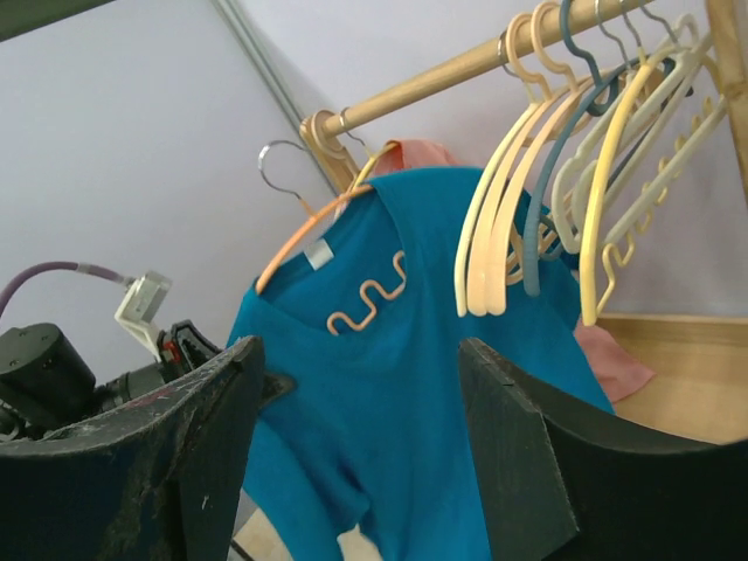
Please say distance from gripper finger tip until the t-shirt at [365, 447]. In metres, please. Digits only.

0.384

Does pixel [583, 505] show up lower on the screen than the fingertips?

yes

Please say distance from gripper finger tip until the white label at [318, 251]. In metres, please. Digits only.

0.320

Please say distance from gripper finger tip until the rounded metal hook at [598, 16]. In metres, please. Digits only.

0.394

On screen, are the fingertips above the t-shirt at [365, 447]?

yes

